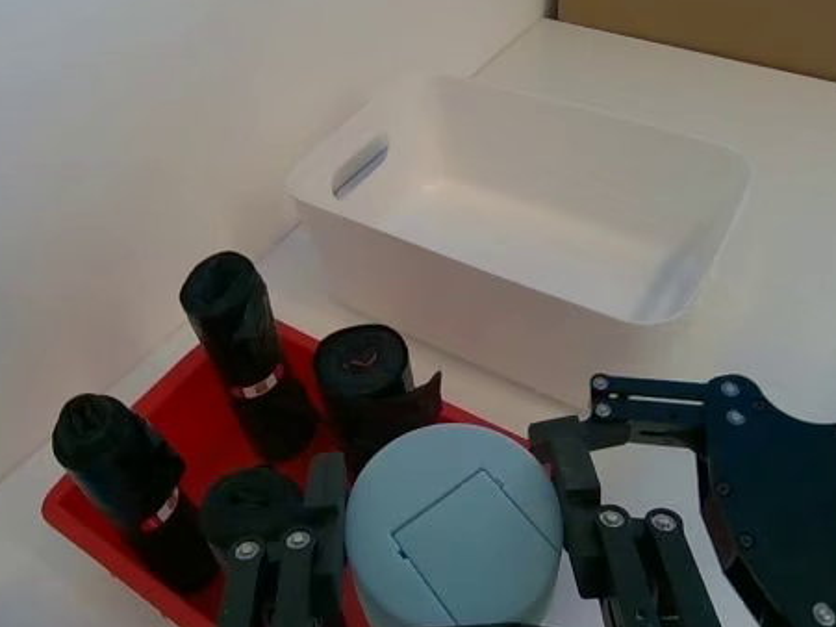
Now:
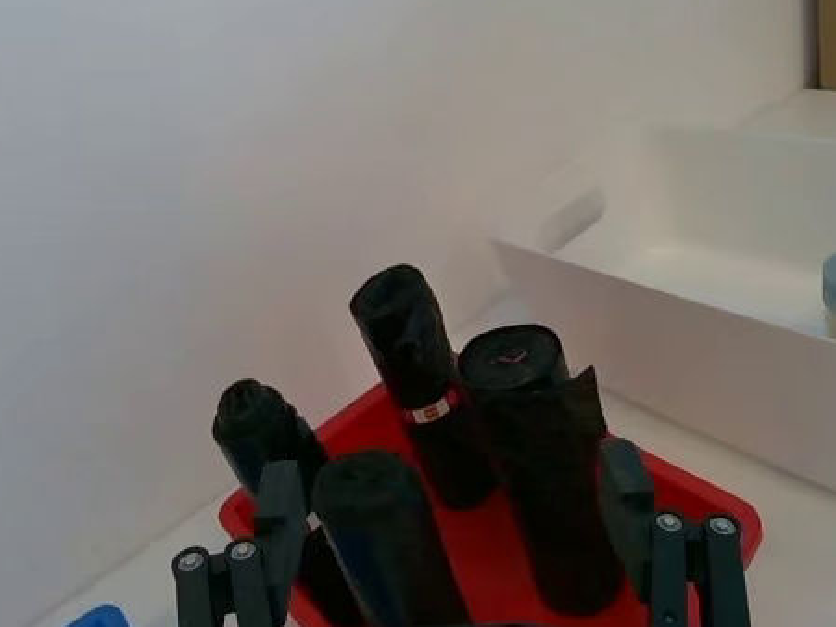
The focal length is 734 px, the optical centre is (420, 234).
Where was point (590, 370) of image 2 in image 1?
[437, 374]
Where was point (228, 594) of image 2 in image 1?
on the gripper
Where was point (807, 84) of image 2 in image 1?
[547, 12]
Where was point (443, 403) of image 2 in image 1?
[272, 378]
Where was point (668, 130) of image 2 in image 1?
[449, 81]
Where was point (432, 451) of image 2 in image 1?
[259, 420]
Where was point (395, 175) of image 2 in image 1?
[187, 126]
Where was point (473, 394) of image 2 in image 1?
[330, 399]
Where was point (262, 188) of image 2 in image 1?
[45, 153]
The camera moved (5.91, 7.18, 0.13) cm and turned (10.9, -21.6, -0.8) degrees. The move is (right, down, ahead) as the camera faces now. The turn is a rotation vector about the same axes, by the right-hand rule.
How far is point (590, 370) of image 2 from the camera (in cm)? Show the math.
Match in image 1: (437, 374)
Lens distortion: small
With the camera's turn undone = (437, 374) rotated by (-10.9, 21.6, 0.8) degrees = (738, 550)
Parallax in y = 550 - 370 = 180 px
Pixels from centre = 550 - 234 = 316 px
Depth = (focal length * move down - pixels from centre * move ahead) / parallax = (734 * 7.18 - 316 * 0.13) / 180 = (5270.12 - 41.08) / 180 = 5229.04 / 180 = 29.1 cm
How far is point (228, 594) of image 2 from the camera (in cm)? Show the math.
Match in image 1: it moves with the camera, so can't triangulate
Estimated depth ~ 15.6 cm
